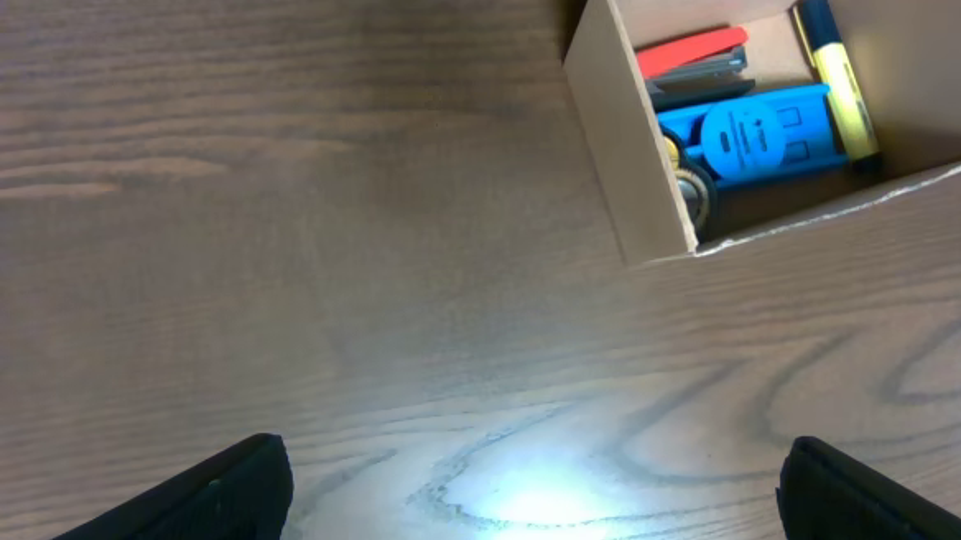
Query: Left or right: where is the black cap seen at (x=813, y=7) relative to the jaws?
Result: right
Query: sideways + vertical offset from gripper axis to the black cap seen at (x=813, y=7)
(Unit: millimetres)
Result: 181 mm right; 78 mm up
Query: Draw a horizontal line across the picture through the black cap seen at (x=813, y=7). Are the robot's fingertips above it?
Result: no
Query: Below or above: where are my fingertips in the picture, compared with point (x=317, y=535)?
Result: above
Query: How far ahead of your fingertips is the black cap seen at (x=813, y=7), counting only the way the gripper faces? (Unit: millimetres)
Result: 311 mm
